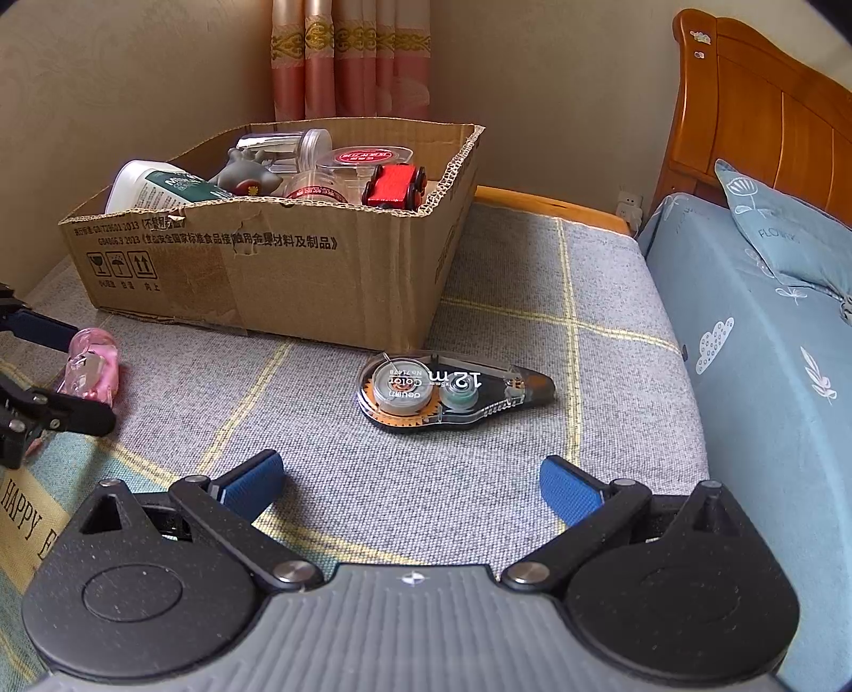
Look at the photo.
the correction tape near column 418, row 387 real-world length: 89 millimetres
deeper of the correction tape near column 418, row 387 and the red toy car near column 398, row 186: the red toy car
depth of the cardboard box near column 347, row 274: 164 millimetres
